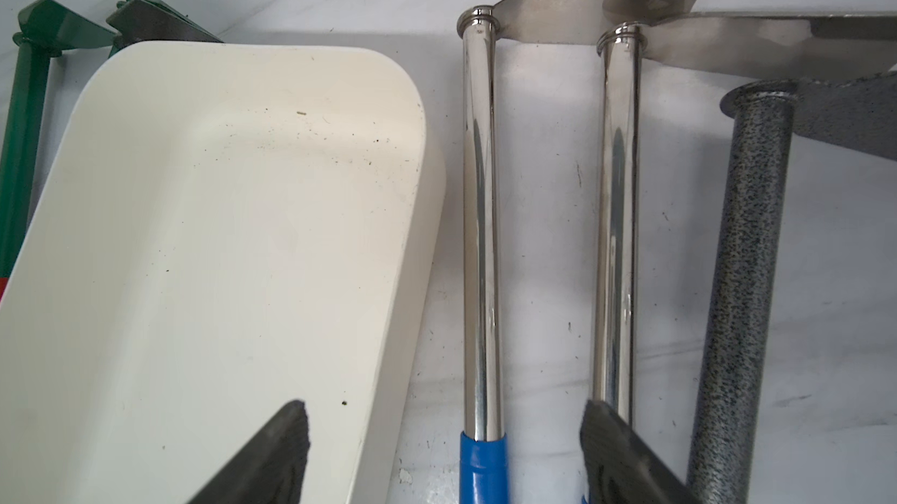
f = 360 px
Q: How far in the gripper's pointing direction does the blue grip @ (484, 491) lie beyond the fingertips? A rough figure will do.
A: About 0.05 meters.
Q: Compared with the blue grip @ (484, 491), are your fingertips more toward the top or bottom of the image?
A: Top.
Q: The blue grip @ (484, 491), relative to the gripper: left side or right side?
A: Right.
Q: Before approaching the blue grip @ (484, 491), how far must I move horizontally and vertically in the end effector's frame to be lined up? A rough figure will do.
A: 0.02 meters to the right / 0.12 meters down.
